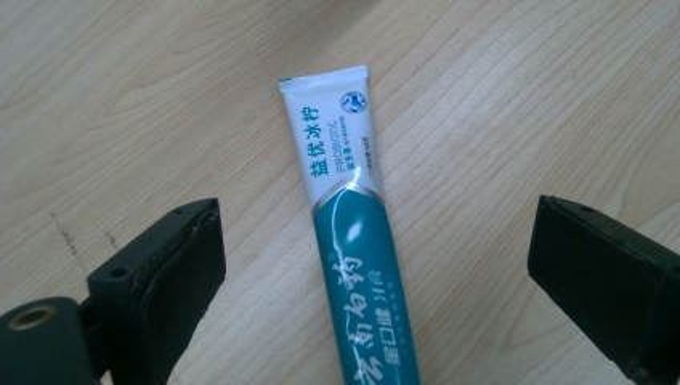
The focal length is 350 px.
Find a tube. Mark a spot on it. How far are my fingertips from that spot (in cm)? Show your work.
Where the fingertips would meet: at (369, 215), depth ≈ 11.4 cm
Tube: at (326, 97), depth ≈ 17.5 cm
Ahead = object depth − fingertip depth = 17.5 − 11.4 = 6.1 cm
Right of the fingertips ≈ -1.7 cm
Down from the fingertips ≈ -5.6 cm
Straight-line distance = √(ahead² + right² + down²) = √(6.1² + (-1.7)² + (-5.6)²) = 8.5 cm
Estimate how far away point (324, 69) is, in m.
0.190
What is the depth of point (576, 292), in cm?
8.1
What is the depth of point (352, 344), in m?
0.138
